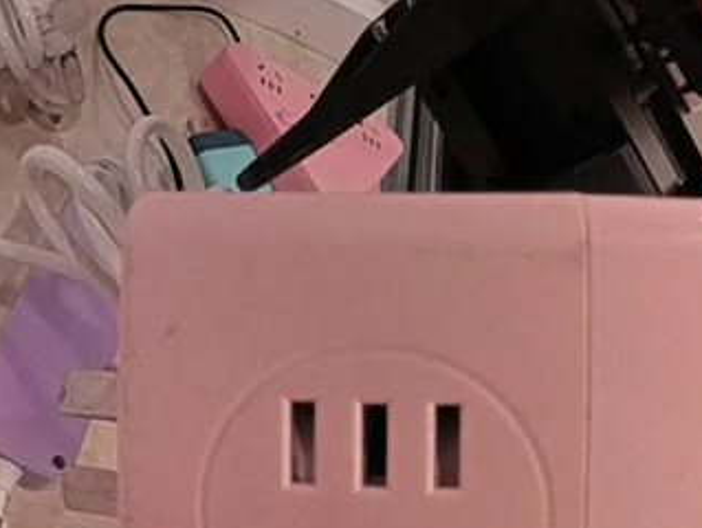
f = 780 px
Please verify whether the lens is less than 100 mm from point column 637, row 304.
Yes.

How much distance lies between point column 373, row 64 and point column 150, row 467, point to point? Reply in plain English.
The estimated distance from point column 150, row 467 to point column 373, row 64 is 135 mm.

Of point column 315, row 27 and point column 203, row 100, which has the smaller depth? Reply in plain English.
Looking at point column 315, row 27 and point column 203, row 100, the camera sits closer to point column 203, row 100.

